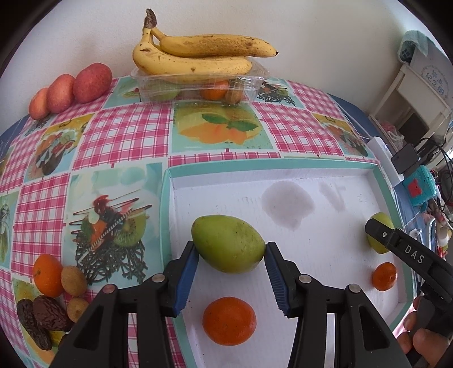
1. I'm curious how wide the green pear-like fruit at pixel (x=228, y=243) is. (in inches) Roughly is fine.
2 inches
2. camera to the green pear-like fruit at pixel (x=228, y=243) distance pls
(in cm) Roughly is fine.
10 centimeters
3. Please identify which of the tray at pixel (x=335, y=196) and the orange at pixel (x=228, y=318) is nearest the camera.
the orange
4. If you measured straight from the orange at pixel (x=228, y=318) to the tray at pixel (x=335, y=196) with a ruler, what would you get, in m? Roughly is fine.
0.18 meters
